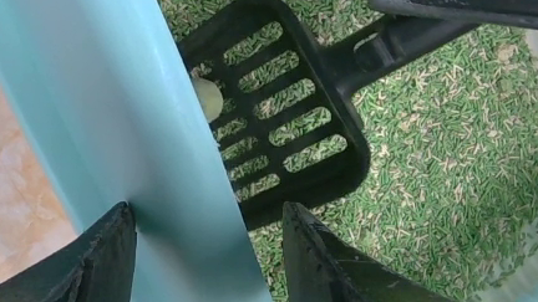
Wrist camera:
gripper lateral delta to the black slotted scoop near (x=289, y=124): right by 39 mm
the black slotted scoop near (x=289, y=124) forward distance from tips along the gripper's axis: 89 mm
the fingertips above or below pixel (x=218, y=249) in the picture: above
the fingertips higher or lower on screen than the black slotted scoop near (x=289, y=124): lower
